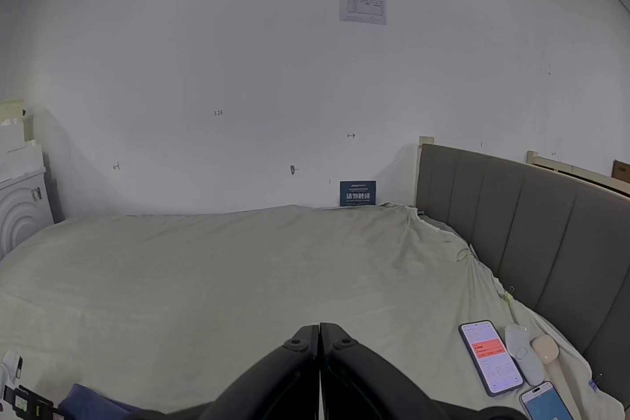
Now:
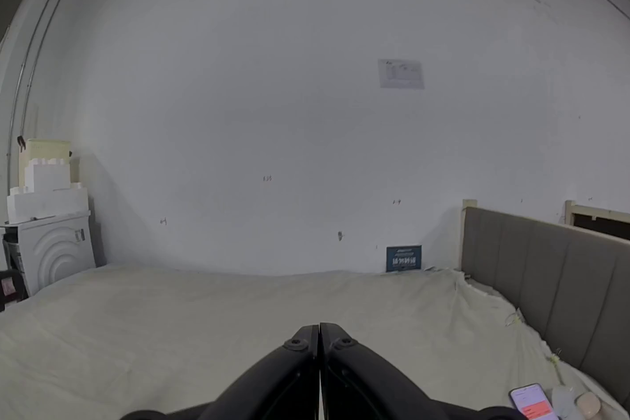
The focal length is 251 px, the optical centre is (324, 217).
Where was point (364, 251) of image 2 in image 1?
[317, 184]
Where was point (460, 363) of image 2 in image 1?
[407, 294]
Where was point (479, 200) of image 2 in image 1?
[436, 138]
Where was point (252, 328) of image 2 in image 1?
[199, 262]
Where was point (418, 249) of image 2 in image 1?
[373, 184]
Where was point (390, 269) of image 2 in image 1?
[344, 203]
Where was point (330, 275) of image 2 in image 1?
[283, 210]
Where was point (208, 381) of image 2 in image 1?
[154, 316]
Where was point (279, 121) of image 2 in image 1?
[231, 54]
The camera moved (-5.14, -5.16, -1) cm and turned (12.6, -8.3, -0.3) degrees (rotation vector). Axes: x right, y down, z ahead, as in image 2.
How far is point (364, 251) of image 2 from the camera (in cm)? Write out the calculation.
Same point in image 1: (317, 184)
Lens distortion: small
Without the rotation = (317, 184) rotated by (-12.6, 8.3, 0.3) degrees = (354, 240)
Shift in y = 240 - 251 = -11 px
Pixels from centre = 240 - 217 = 23 px
Depth = (focal length * move down - pixels from centre * move ahead) / shift = (251 * (-5.16) - 23 * (-1)) / (-11) = (-1295.16 - (-23)) / (-11) = -1272.16 / (-11) = 115.7 cm
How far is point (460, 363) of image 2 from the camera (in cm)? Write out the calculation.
Same point in image 1: (407, 294)
Lens distortion: too large to triangulate
Estimated depth ≈ 45.5 cm
